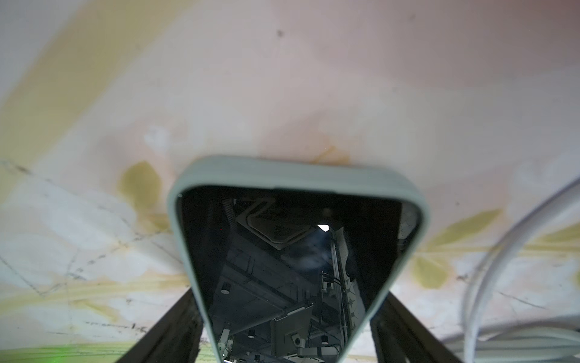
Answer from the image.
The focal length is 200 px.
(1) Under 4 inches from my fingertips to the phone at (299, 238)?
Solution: Yes
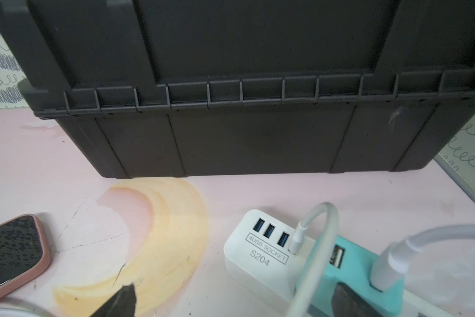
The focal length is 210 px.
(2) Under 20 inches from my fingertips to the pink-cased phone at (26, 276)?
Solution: Yes
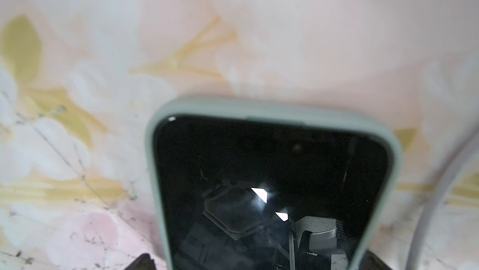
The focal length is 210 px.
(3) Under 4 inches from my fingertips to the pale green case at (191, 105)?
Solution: Yes
